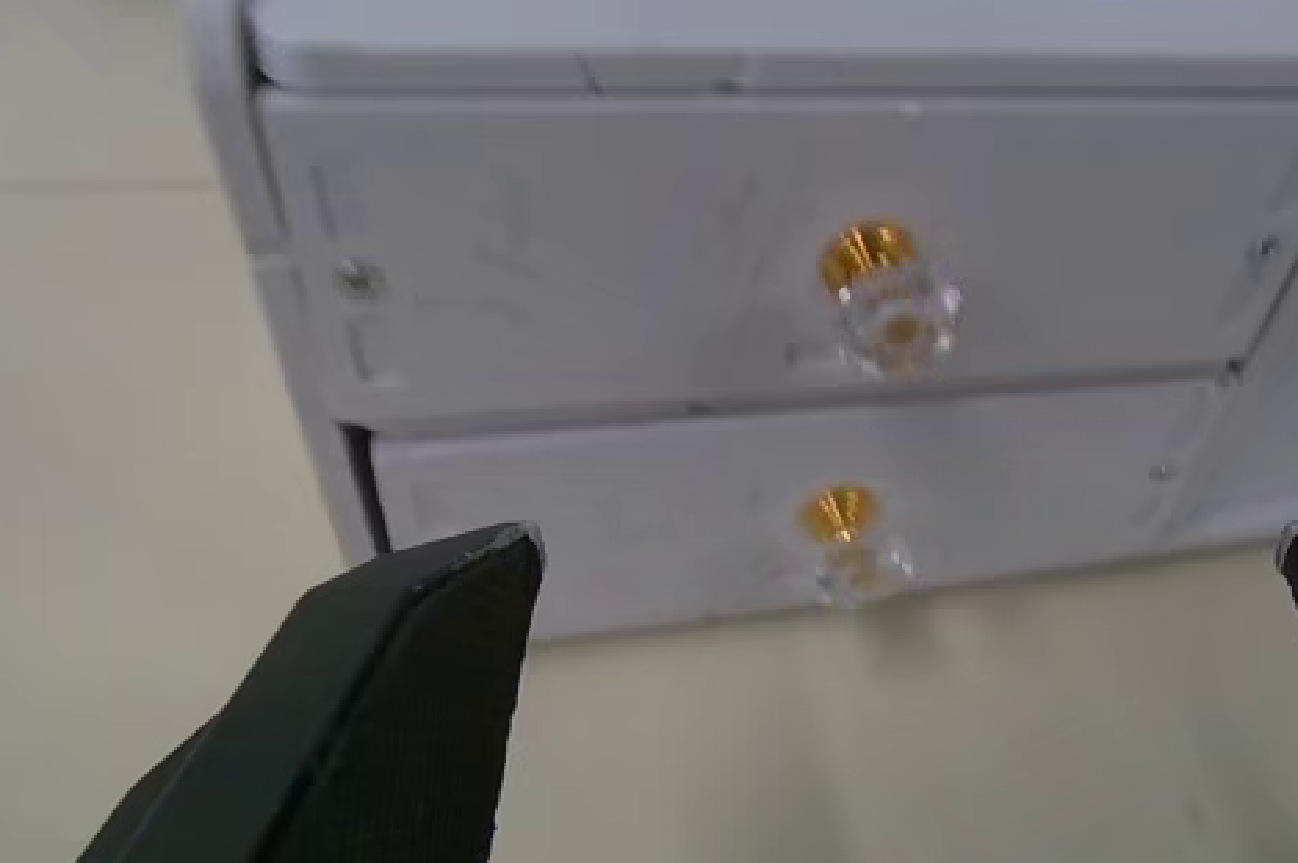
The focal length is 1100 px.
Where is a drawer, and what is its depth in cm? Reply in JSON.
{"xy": [513, 255], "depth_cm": 14.1}
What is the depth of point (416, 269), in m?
0.141
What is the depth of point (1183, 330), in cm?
18.2
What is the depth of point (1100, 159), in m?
0.154
